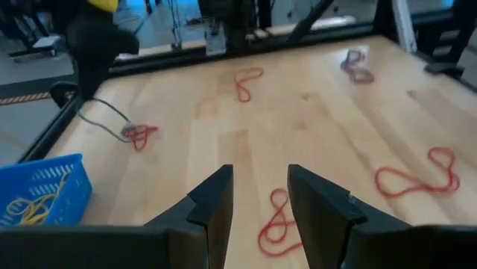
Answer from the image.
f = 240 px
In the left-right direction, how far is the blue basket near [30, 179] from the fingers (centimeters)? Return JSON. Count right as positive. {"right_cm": -28.8}
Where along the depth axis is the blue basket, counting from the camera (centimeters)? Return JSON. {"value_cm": 31.6}
